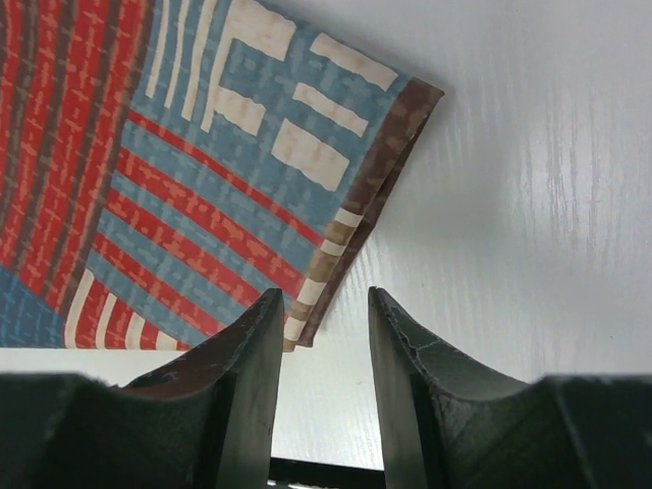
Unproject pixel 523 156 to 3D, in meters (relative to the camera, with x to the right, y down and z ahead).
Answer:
(0.071, -0.032, 0.157)

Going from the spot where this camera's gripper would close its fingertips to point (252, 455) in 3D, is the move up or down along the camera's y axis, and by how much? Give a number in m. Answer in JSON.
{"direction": "down", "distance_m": 0.025}

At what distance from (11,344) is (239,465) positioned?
0.263m

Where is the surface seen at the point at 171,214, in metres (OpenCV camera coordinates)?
(-0.071, -0.014, 0.202)

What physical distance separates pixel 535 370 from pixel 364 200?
0.101 meters

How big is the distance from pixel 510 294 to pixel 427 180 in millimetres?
56

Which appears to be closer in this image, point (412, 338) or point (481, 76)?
point (412, 338)

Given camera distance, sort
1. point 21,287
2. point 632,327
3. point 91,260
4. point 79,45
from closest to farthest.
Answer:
point 632,327 < point 79,45 < point 91,260 < point 21,287

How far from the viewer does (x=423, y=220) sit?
6.95 inches

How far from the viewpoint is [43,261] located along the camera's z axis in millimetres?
240

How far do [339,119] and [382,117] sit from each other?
0.059 ft

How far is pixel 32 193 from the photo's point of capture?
234mm

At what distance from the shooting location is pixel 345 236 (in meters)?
0.171

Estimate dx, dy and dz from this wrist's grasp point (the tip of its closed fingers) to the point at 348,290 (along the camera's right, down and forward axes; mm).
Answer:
(11, 4, 49)

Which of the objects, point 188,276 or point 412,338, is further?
point 188,276

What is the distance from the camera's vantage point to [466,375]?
7.6cm

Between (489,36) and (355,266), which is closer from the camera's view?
(489,36)

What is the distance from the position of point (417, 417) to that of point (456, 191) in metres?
0.117

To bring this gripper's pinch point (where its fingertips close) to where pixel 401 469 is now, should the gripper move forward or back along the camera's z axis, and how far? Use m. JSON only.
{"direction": "back", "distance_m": 0.068}

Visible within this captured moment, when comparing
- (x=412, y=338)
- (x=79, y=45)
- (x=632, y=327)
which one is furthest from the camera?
(x=79, y=45)

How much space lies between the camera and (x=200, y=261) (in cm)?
20.1

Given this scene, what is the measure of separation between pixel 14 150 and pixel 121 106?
8.1 centimetres

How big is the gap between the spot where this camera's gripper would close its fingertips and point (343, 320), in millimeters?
58

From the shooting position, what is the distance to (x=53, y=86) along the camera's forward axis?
211 mm

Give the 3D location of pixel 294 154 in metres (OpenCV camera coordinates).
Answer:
(-0.012, -0.035, 0.172)

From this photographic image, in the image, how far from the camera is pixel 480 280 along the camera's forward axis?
0.176 m

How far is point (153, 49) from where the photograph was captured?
185 millimetres
